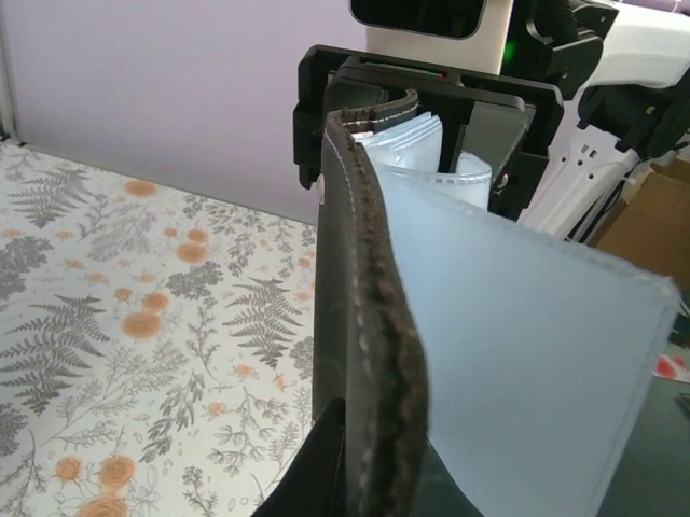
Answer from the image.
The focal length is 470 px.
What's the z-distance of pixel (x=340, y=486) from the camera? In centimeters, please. 6.6 cm.
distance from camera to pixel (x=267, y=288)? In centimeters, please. 65.4 cm.
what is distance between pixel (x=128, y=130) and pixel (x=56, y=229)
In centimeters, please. 24.9 cm.
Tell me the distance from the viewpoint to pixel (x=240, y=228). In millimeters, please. 742 mm.
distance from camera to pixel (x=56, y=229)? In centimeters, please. 62.9 cm.
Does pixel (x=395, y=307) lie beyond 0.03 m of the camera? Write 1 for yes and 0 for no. 1
